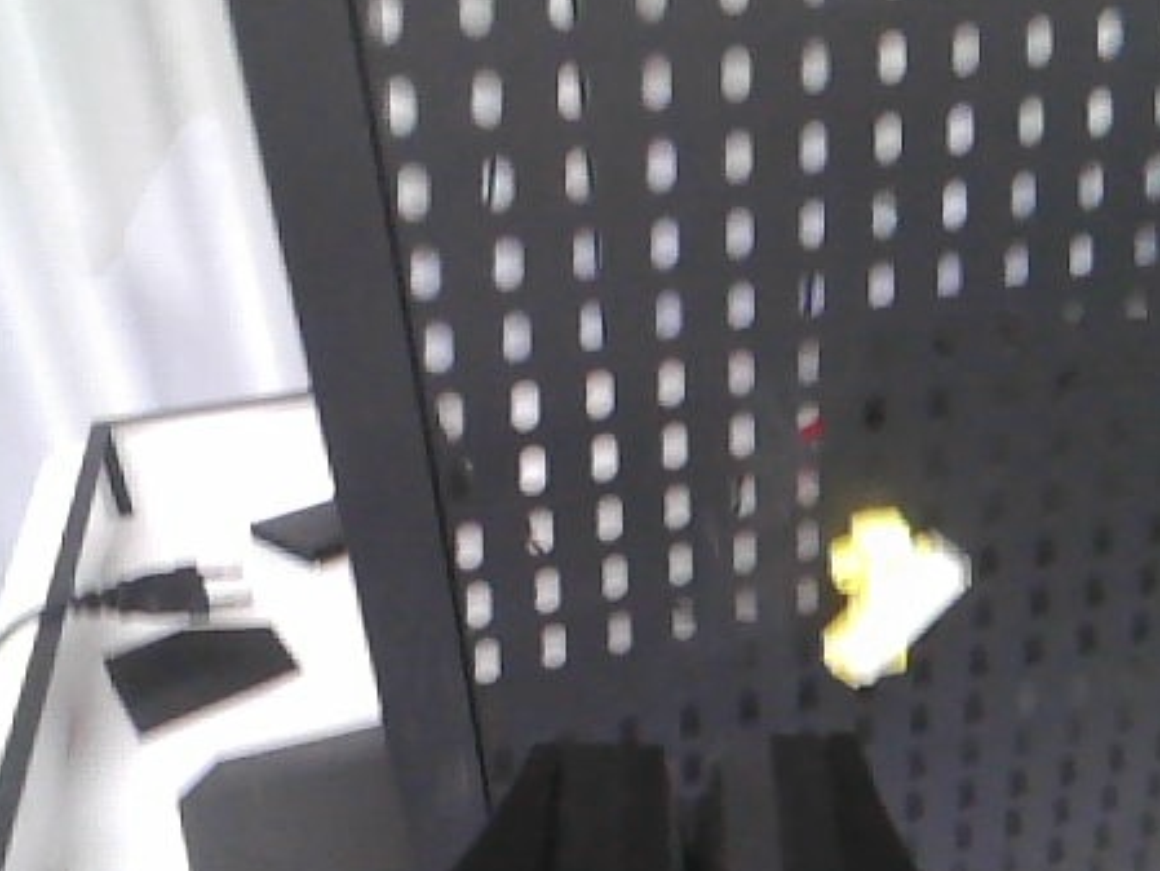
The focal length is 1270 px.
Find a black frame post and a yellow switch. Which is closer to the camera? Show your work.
Black frame post: pixel (347, 355), depth ≈ 24.8 cm
Yellow switch: pixel (890, 587), depth ≈ 29.6 cm
Depths: 24.8 < 29.6
Closer to the camera: black frame post
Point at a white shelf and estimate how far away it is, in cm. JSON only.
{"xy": [122, 830], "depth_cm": 47.1}
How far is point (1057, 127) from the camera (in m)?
0.27
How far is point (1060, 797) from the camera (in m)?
0.37
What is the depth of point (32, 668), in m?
0.48
